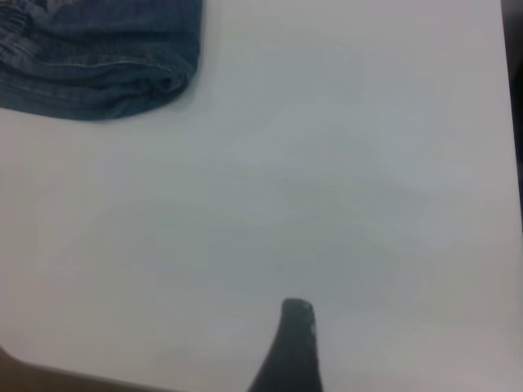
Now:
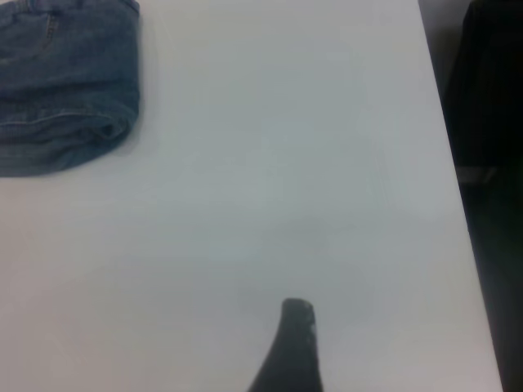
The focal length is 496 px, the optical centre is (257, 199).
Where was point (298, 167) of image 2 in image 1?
[353, 144]
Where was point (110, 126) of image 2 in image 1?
[168, 80]
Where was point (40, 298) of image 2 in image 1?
[84, 242]
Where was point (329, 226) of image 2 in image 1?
[378, 208]
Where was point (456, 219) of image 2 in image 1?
[512, 217]
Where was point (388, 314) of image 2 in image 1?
[428, 305]
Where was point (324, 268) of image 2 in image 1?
[367, 250]
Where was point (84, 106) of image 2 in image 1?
[144, 56]
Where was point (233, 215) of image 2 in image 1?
[280, 184]
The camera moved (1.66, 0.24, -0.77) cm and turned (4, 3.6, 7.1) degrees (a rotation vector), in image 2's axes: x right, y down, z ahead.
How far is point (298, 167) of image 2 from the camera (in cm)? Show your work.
Same point in image 1: (353, 144)
Lens distortion: small
Without the rotation = (353, 144) rotated by (-4, -3.6, -7.1) degrees = (315, 170)
Disparity in x = 315 − 298 = 17 px
Pixels from centre = 315 − 257 = 58 px
Depth = (focal length × move right − pixels from centre × move ahead) / disparity = (496 × 1.66 − 58 × (-0.77)) / 17 = (823.36 − (-44.66)) / 17 = 868.02 / 17 = 51.1 cm
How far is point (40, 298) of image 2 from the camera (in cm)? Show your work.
Same point in image 1: (84, 242)
Lens distortion: small
Without the rotation = (84, 242) rotated by (-4, -3.6, -7.1) degrees = (55, 302)
Disparity in x = 55 − 40 = 15 px
Pixels from centre = 55 − 257 = -202 px
Depth = (focal length × move right − pixels from centre × move ahead) / disparity = (496 × 1.66 − (-202) × (-0.77)) / 15 = (823.36 − 155.54) / 15 = 667.82 / 15 = 44.5 cm
